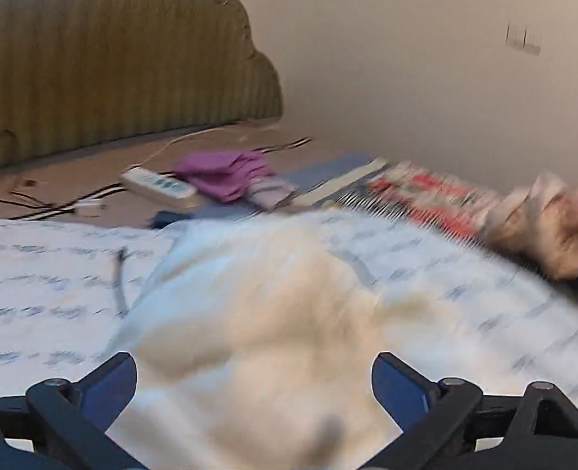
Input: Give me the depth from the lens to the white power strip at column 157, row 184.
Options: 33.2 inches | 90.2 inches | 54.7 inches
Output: 33.2 inches
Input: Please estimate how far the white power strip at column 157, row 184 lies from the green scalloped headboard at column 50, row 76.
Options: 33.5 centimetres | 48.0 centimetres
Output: 48.0 centimetres
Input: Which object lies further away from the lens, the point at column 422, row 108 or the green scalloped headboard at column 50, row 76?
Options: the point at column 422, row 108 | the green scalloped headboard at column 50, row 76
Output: the point at column 422, row 108
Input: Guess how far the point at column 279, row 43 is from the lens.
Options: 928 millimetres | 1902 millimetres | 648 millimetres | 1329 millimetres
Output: 1902 millimetres
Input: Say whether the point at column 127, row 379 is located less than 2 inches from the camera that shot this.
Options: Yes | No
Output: No
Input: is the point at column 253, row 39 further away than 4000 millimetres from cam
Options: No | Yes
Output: No
